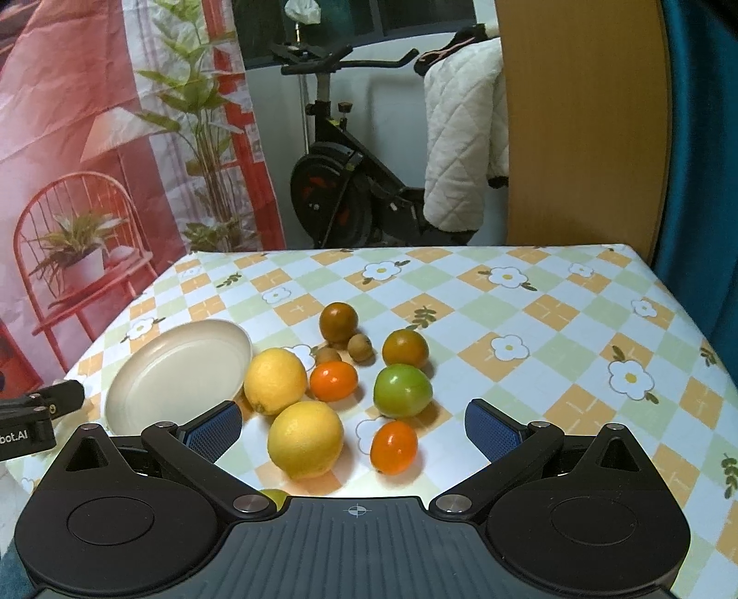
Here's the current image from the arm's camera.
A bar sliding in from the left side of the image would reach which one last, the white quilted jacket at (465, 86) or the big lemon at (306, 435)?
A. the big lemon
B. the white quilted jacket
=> B.
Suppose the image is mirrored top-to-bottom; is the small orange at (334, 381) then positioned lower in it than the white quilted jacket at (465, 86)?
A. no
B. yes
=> A.
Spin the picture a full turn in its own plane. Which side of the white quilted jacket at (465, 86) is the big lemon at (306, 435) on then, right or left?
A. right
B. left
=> B.
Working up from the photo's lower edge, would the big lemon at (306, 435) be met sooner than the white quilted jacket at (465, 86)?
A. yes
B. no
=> A.
